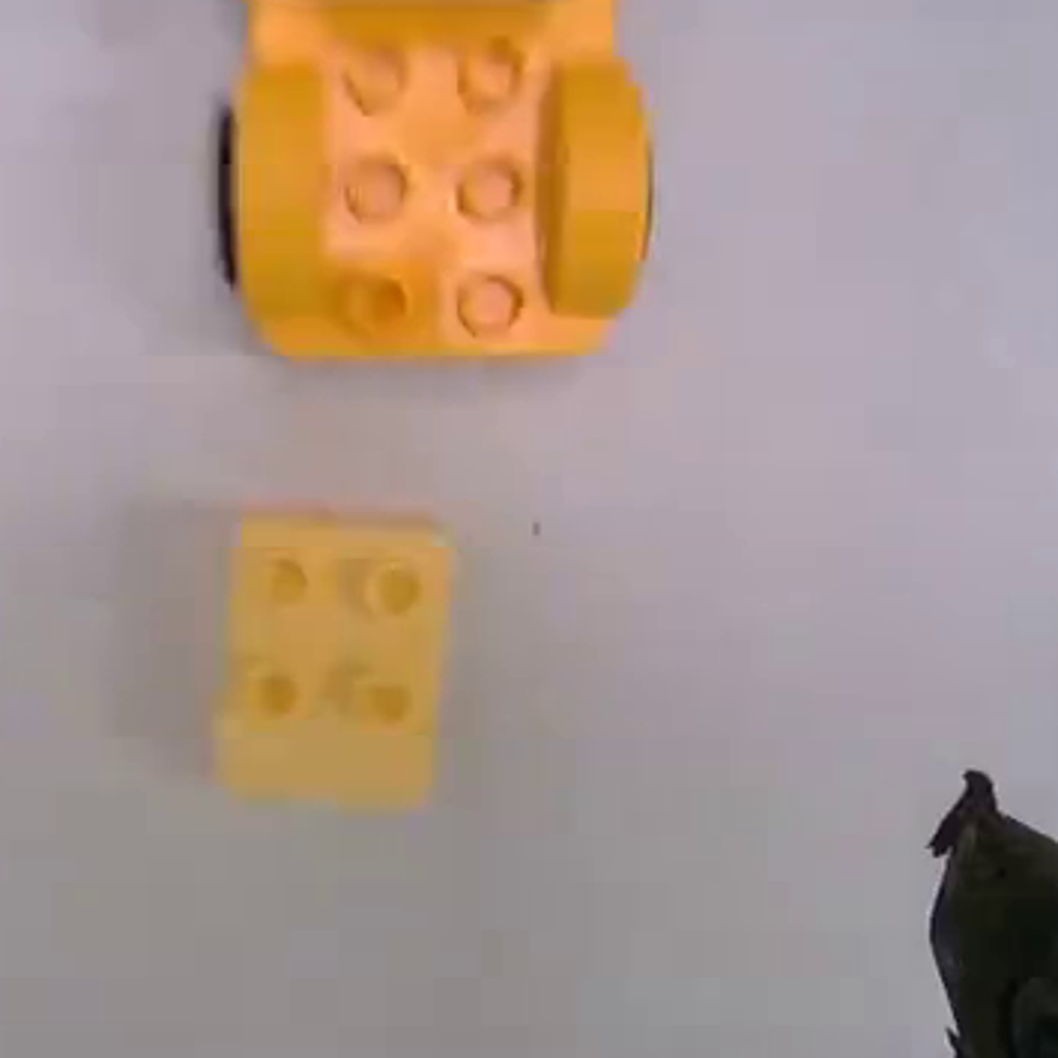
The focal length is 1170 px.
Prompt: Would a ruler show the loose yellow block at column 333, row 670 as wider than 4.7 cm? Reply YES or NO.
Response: NO.

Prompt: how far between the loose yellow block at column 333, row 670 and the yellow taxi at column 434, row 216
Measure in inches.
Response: 2.7 in.

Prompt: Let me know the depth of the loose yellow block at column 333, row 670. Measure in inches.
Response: 7.0 in.

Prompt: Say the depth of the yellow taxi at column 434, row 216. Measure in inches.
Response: 6.6 in.

